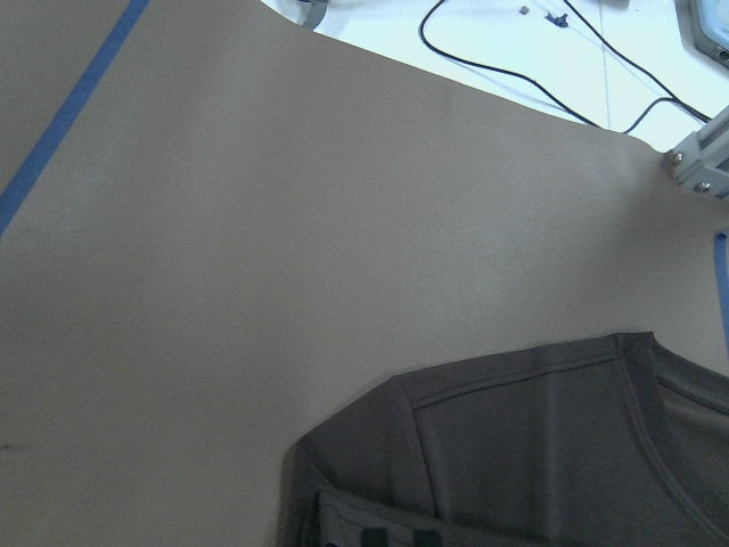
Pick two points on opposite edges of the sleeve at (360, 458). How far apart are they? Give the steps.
Real span ~ 5.9 cm
Edge pixels: (292, 475), (420, 444)
Apparent span = sqrt((420 - 292)**2 + (475 - 444)**2) = 132 px
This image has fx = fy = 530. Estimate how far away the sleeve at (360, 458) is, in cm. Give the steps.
Depth = focal length * real span / apparent span = 530 * 5.9 / 132 = 23.7 cm
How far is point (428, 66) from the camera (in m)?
0.523
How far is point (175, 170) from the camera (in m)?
0.274
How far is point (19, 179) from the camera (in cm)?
25.0
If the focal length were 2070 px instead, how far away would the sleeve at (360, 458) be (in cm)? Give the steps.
Depth = focal length * real span / apparent span = 2070 * 5.9 / 132 = 92.5 cm
